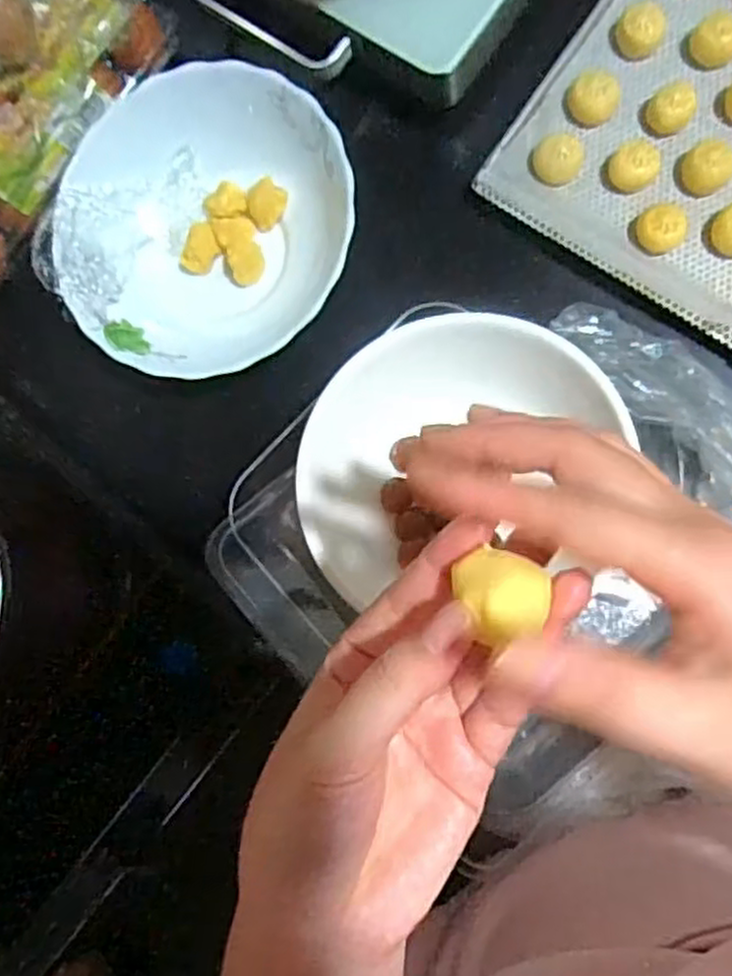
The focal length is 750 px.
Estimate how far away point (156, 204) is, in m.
0.460
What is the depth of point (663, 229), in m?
0.442
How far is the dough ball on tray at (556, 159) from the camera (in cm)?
46.7
